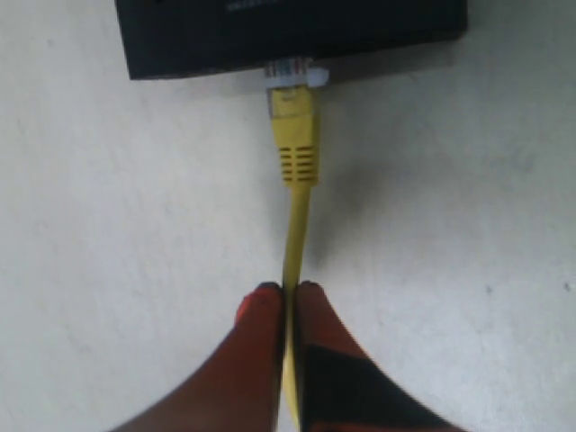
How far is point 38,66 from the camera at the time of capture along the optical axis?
15.9 centimetres

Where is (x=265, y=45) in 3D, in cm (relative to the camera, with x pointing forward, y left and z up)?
(9.7, 0.5, 3.3)

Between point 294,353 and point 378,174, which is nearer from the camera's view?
point 294,353

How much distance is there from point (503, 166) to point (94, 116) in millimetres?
132

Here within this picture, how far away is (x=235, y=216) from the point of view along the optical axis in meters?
0.148

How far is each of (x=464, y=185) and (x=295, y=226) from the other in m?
0.048

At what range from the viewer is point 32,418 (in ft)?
0.657

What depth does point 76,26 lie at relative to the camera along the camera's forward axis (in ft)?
0.494

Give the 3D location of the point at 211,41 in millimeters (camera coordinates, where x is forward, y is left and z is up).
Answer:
(101, 17, 35)

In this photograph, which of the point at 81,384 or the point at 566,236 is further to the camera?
the point at 81,384

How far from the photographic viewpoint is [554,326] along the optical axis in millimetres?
122

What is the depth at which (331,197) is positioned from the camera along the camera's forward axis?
0.134 metres

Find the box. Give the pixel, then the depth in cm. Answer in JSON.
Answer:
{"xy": [289, 31], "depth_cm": 9.6}

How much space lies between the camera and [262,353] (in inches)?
3.16

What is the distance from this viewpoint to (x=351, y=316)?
5.53 inches

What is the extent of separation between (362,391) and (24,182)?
0.157m

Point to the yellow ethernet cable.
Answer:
[296,226]

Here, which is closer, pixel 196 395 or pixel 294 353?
pixel 196 395

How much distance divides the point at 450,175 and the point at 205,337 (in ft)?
0.337

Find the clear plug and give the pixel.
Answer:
(292, 76)
